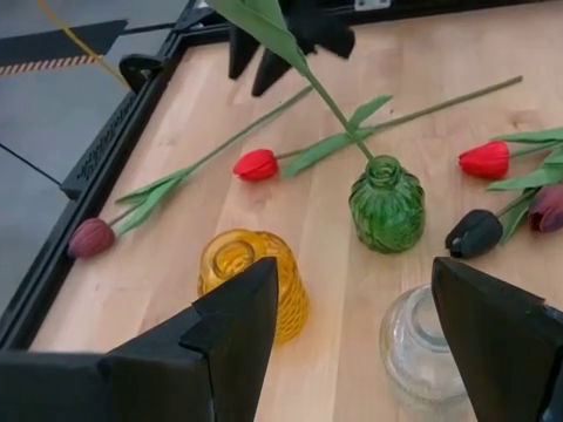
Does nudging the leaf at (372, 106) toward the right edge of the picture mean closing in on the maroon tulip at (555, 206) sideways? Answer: yes
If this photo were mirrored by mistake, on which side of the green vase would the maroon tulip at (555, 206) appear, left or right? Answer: left
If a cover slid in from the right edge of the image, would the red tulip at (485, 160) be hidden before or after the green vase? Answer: before
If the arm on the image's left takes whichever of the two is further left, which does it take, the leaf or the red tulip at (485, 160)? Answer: the leaf
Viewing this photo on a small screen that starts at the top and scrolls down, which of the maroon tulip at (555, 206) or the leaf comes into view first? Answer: the leaf
